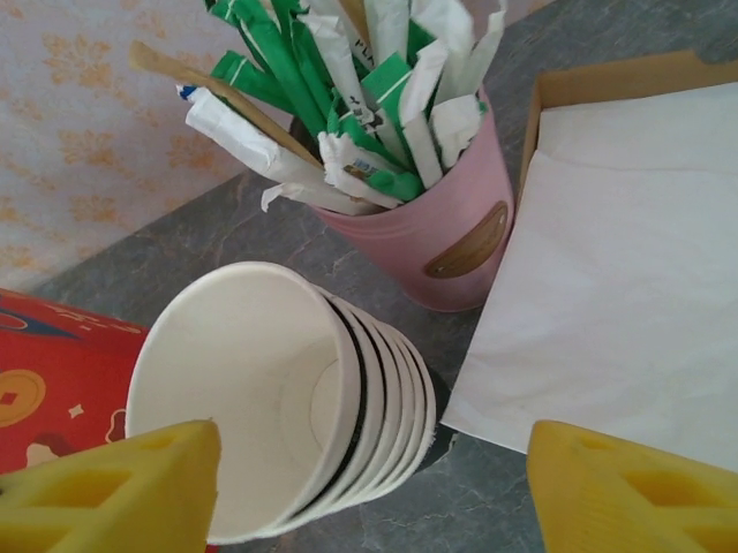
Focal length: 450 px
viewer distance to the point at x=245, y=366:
208 mm
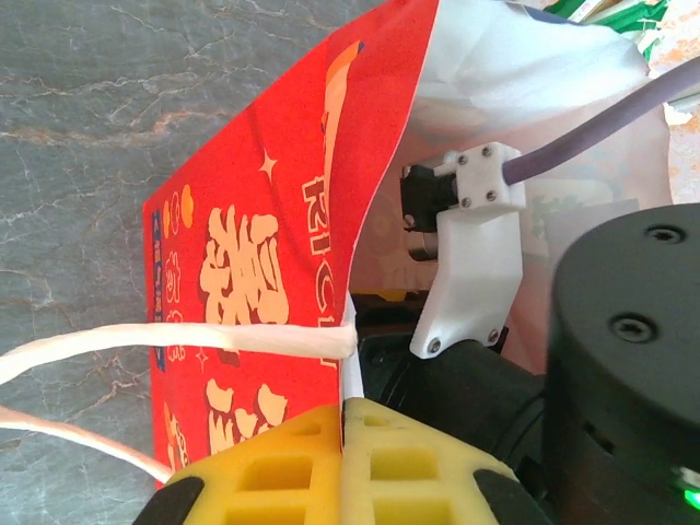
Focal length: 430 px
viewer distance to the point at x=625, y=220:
88 mm
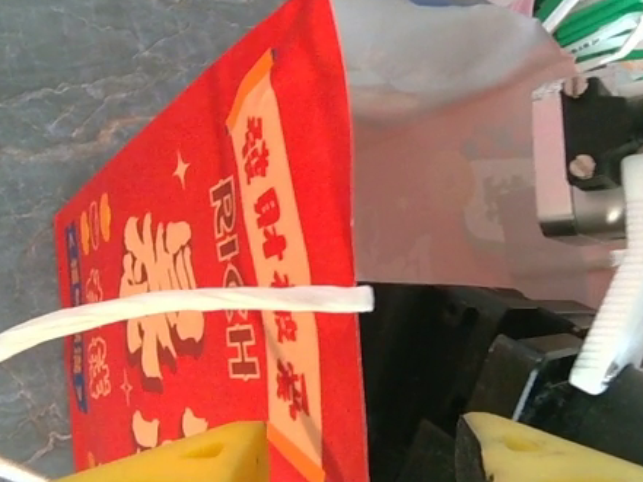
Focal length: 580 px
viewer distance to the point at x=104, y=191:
261 mm
